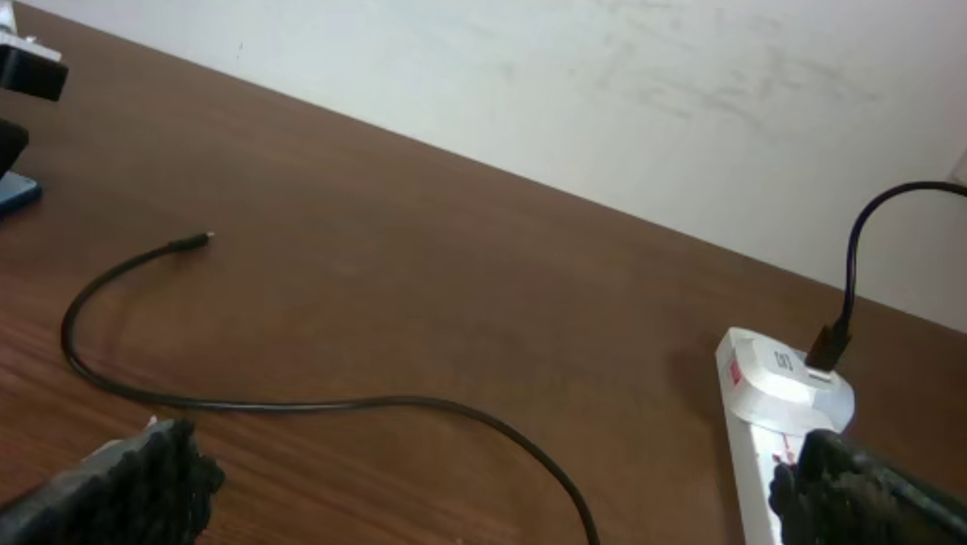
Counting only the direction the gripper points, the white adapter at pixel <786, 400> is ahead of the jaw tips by 20 centimetres.
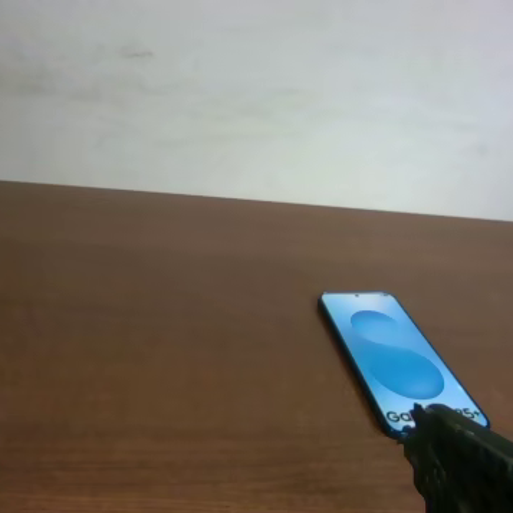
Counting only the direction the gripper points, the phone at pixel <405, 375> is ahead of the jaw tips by 20 centimetres.
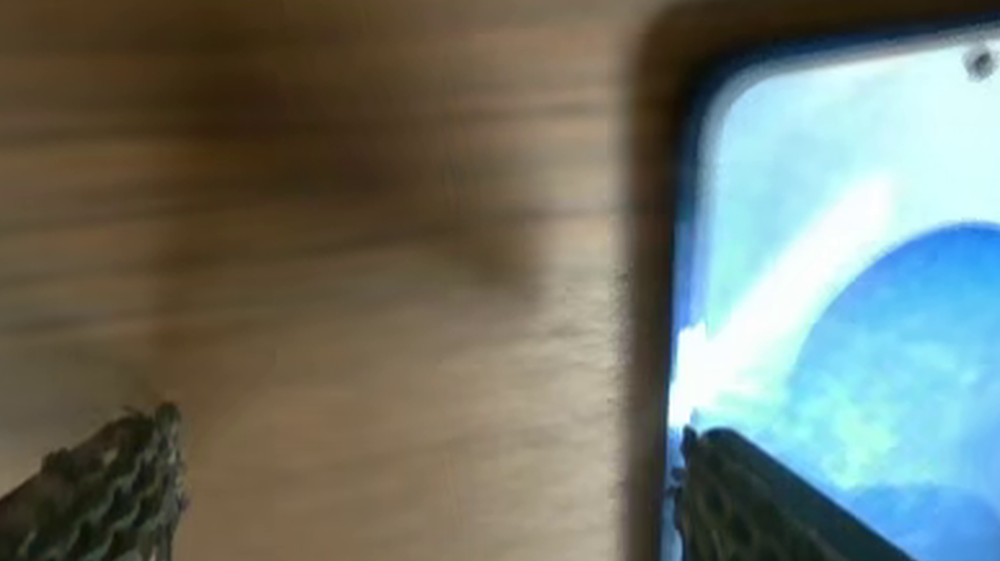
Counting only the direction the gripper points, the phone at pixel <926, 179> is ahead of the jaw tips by 2 centimetres.
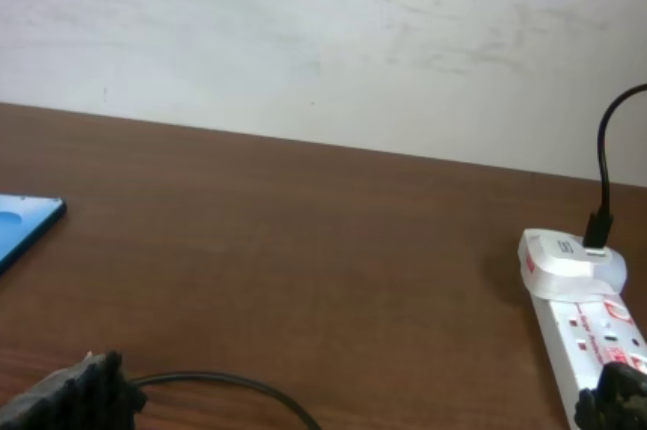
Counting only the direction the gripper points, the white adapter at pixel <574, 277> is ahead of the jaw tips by 22 centimetres.
